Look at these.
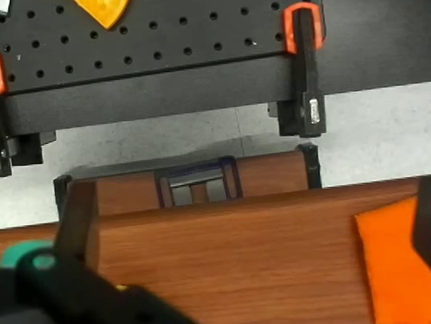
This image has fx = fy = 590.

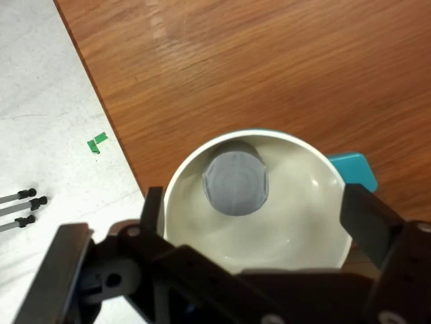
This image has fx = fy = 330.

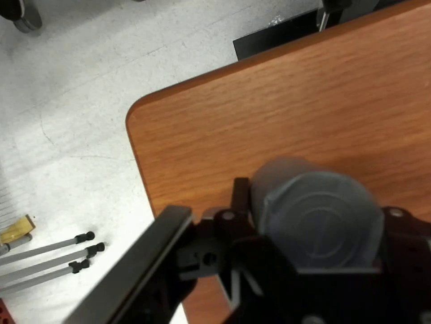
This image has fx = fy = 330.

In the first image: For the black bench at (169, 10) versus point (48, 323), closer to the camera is point (48, 323).
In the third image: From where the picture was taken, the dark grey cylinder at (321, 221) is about 11.5 centimeters away.
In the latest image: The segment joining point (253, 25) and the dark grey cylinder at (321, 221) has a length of 86.1 centimeters.
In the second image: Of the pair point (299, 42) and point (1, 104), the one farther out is point (1, 104).
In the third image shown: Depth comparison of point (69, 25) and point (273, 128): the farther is point (69, 25).
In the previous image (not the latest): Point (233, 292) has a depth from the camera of 7.9 centimeters.
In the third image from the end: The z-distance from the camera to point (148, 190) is 108.1 centimeters.
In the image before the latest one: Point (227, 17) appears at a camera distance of 25.6 centimeters.
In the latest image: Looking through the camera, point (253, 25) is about 88.1 centimeters away.
